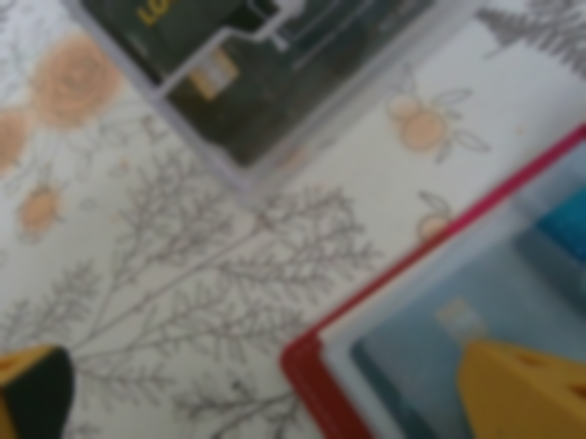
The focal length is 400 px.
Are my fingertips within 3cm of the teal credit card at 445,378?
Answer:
Nope
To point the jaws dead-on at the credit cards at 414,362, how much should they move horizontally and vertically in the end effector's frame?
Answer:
Right by 3.7cm, down by 0.3cm
